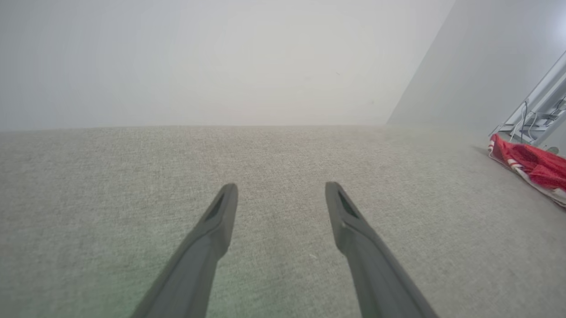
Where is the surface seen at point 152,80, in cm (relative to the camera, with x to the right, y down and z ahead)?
(-22.2, -13.3, 36.9)

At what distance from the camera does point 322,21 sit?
412mm

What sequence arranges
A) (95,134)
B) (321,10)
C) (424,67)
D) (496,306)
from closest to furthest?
(496,306), (95,134), (321,10), (424,67)

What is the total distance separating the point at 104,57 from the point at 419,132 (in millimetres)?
503

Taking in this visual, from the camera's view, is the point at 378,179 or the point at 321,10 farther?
the point at 321,10

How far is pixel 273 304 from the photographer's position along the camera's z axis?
121mm

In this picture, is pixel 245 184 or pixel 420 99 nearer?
pixel 245 184

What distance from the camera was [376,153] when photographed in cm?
26.7

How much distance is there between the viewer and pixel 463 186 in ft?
0.806

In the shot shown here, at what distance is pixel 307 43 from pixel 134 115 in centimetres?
35.3

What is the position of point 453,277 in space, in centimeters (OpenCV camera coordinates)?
(12.2, 8.5, 15.4)

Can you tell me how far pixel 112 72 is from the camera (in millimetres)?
338

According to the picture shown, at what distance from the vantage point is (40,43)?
279 mm

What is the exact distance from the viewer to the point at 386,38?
48.8 cm

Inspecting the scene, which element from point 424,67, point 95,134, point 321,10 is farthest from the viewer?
point 424,67

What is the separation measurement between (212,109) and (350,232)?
1.400ft

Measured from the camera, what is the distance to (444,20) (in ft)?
1.683

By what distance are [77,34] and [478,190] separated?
554 mm

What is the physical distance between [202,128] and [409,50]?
549 mm

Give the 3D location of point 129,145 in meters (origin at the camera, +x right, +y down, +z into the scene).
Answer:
(-0.142, -0.013, 0.203)

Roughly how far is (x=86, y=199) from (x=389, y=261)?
187 mm

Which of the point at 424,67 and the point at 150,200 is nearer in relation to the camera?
the point at 150,200

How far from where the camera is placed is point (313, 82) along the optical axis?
0.497 m
